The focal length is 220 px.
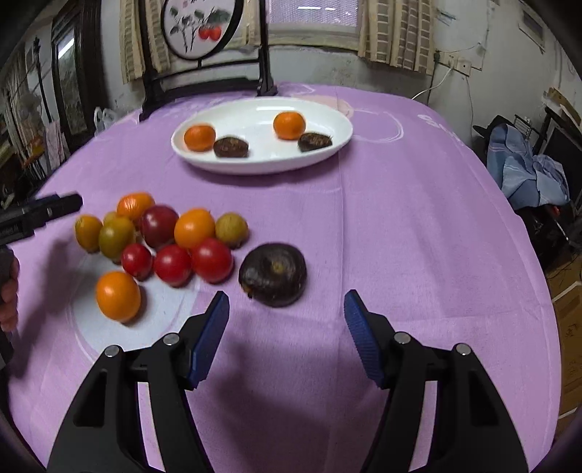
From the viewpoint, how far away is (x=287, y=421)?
0.095m

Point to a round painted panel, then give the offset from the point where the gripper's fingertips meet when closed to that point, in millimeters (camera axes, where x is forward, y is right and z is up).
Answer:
(203, 54), offset (238, -201, 471)

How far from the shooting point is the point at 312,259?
0.171 meters

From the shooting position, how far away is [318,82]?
892 mm

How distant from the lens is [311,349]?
0.411ft

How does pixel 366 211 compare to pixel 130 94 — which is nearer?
pixel 366 211

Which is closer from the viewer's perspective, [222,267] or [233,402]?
[233,402]

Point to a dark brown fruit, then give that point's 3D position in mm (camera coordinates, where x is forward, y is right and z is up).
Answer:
[272,275], at (134, -9, -22)

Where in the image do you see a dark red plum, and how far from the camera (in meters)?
(159, 225), 0.160 meters

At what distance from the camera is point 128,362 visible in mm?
61

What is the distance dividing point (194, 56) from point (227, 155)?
411 mm

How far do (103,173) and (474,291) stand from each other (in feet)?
1.697

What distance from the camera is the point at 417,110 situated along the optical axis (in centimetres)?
40.5

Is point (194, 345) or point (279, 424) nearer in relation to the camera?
point (194, 345)

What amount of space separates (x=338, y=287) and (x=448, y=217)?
15.1cm

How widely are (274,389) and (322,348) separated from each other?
0.128 ft

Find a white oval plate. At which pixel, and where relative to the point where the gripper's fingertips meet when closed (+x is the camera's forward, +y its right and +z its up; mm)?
(342, 142), offset (103, 60, 145)

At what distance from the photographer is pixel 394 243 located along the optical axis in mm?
175

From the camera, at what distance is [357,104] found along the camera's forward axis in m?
0.391

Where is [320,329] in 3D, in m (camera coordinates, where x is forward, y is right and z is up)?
(0.134, 0.021, -0.059)

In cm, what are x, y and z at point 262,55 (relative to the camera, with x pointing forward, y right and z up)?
(36.4, -5.7, 39.4)
